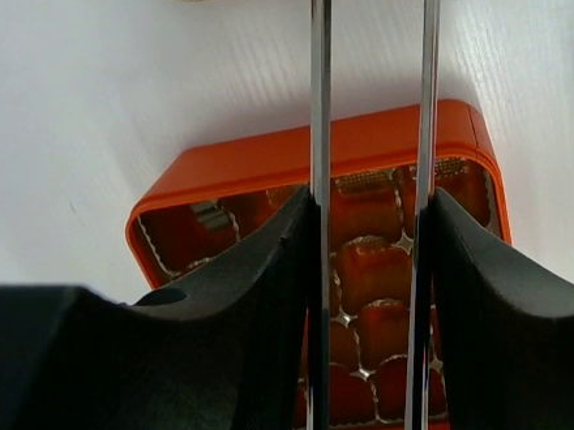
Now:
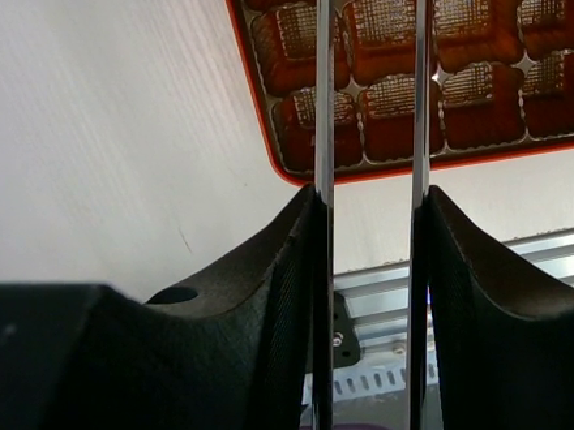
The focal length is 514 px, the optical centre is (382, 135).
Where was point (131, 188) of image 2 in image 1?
hidden
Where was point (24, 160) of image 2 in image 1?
hidden
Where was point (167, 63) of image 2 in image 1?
hidden
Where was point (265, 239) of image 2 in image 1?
on the gripper
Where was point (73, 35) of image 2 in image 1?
hidden
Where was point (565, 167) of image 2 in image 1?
hidden
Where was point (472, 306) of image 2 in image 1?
on the gripper
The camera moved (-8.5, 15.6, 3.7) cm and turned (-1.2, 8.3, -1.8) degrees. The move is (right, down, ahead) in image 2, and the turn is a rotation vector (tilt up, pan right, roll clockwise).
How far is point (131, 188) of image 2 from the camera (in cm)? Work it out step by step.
In image 1: hidden, so can't triangulate
Depth by eye ~ 32.6 cm
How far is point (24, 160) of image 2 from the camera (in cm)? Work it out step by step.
In image 1: hidden, so can't triangulate
Depth by eye ~ 31.3 cm
